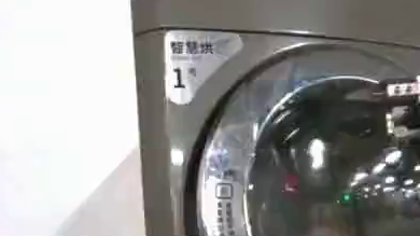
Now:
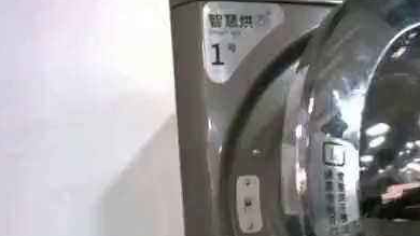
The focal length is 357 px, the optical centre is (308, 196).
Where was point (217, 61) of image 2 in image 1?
[178, 85]
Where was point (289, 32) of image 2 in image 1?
[247, 59]
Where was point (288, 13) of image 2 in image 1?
[245, 41]
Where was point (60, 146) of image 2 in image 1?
[19, 176]
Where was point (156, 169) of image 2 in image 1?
[121, 198]
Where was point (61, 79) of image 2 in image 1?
[23, 109]
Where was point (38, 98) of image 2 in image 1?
out of view
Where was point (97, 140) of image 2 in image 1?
[59, 170]
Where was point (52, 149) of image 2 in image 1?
[10, 179]
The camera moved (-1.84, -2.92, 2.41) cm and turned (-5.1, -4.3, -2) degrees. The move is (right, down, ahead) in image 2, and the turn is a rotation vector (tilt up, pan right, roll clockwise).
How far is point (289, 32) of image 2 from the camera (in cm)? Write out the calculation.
Same point in image 1: (247, 59)
Lens distortion: small
Corrected for the turn = (247, 59) rotated by (5.1, 4.3, 2) degrees = (278, 21)
Disparity in x = 278 - 289 = -11 px
Pixels from centre = 278 - 308 = -30 px
Depth = (focal length × move right - pixels from centre × move ahead) / disparity = (357 × (-1.84) - (-30) × 2.41) / (-11) = (-656.88 - (-72.3)) / (-11) = -584.58 / (-11) = 53.1 cm
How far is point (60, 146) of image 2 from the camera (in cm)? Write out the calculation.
Same point in image 1: (19, 176)
Lens distortion: small
Corrected for the turn = (19, 176) rotated by (5.1, 4.3, 2) degrees = (60, 137)
Disparity in y = 137 - 146 = -9 px, too small to triangulate
Depth by eye ≈ 104.4 cm
